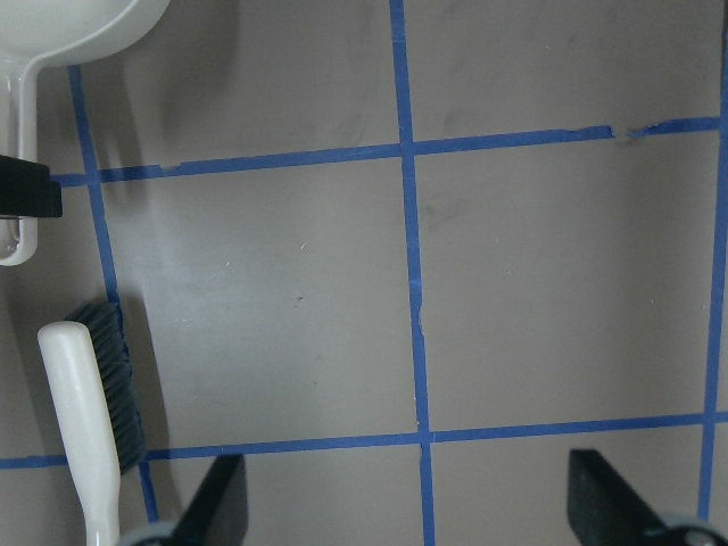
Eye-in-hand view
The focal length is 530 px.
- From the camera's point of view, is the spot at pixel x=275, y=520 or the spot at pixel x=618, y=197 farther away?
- the spot at pixel x=275, y=520
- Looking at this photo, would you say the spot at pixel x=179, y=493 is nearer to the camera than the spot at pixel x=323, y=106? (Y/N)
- N
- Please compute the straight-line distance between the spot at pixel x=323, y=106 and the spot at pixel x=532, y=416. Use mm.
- about 305 millimeters
